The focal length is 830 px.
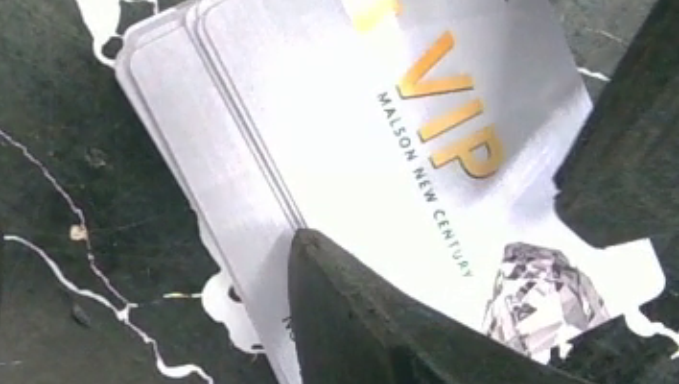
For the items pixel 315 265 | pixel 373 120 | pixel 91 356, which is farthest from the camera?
pixel 91 356

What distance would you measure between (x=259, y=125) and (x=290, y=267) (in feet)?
0.086

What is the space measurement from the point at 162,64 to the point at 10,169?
42 millimetres

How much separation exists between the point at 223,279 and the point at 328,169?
3.8 centimetres

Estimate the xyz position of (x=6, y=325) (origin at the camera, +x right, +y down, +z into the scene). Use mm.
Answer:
(-68, 28, 164)

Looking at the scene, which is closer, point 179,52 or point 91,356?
point 179,52

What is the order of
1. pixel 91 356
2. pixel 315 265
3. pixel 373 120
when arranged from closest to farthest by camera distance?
pixel 315 265, pixel 373 120, pixel 91 356

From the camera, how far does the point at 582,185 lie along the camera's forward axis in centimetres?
12.0

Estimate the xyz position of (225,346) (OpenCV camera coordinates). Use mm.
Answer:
(-24, 33, 176)

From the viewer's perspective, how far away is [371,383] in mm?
98

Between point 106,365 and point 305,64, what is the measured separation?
0.255ft

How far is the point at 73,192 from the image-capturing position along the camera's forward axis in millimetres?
160

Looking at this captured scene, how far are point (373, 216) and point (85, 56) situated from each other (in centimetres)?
6.2

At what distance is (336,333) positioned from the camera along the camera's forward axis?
114mm

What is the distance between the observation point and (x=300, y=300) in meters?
0.142

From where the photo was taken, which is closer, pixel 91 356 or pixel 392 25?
pixel 392 25

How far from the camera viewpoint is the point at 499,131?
15.5 centimetres

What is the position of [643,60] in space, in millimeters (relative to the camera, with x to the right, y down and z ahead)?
(35, -16, 107)

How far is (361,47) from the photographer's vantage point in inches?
5.71

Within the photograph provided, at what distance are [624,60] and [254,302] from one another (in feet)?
0.249

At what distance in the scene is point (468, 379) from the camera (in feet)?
0.277

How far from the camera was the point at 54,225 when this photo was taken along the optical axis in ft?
0.527

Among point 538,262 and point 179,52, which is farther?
point 538,262
